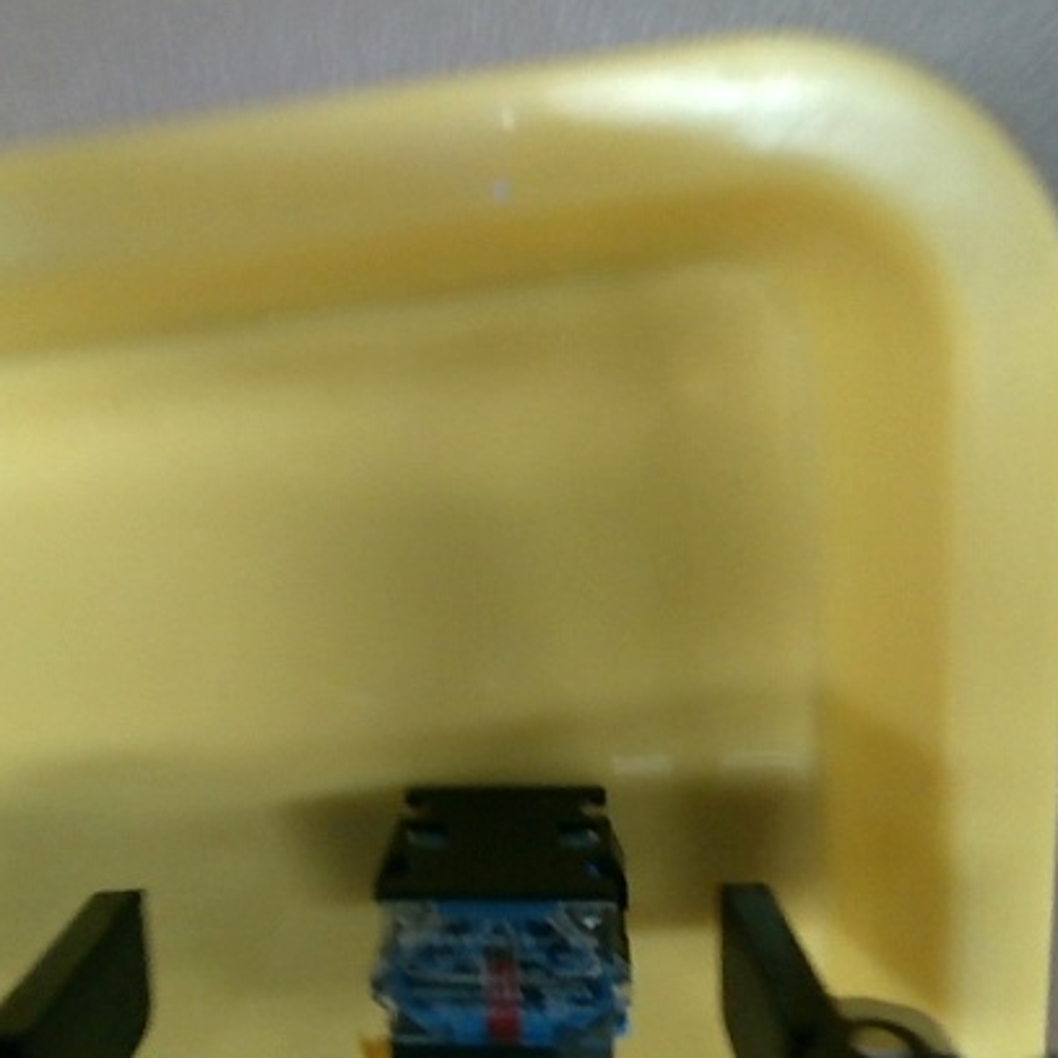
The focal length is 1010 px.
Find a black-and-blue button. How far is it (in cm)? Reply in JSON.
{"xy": [500, 955], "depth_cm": 14.3}
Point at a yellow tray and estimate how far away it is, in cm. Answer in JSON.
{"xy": [443, 201], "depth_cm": 11.5}
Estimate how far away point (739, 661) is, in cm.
15.6
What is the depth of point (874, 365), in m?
0.128
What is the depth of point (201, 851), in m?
0.171
